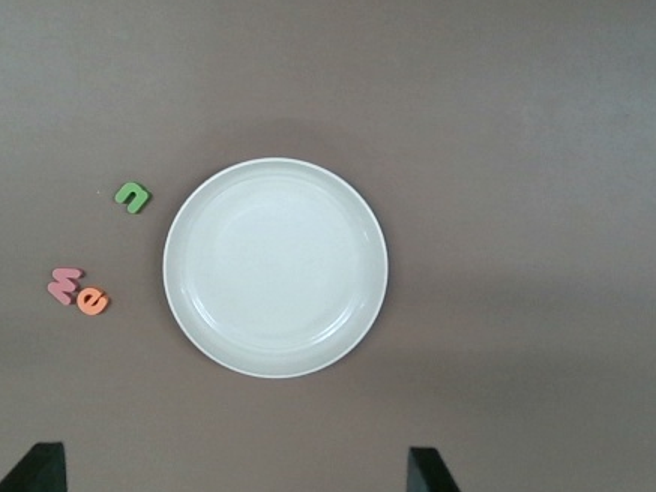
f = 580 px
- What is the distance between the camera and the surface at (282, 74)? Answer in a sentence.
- The range from the camera to the surface at (282, 74) is 0.510 m.
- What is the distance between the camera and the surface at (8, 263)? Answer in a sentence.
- The range from the camera to the surface at (8, 263) is 0.513 m.
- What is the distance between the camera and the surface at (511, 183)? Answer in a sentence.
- The range from the camera to the surface at (511, 183) is 0.542 m.
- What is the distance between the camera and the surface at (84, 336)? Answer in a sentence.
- The range from the camera to the surface at (84, 336) is 0.530 m.
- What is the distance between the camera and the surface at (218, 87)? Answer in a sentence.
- The range from the camera to the surface at (218, 87) is 0.506 m.
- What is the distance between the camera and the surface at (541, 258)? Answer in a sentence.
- The range from the camera to the surface at (541, 258) is 0.556 m.
